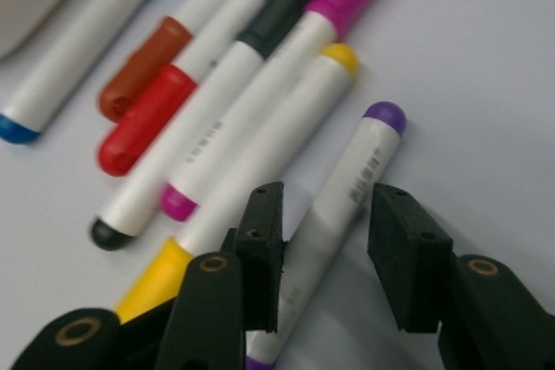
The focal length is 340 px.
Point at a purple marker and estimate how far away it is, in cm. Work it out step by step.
Position in the image: (346, 191)
Edge pixels: (299, 223), (339, 246)
Size in the image = √((339 - 299)² + (246 - 223)²) = 46 px
True size ≈ 1.5 cm
Distance = focal length · true size / size in the image = 340 · 1.5 / 46 = 11.1 cm
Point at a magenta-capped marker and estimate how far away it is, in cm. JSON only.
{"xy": [272, 85], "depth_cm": 12.0}
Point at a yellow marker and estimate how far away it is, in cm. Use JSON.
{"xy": [261, 174], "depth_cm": 11.4}
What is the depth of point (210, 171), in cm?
11.5
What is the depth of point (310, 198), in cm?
11.9
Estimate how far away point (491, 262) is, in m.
0.066
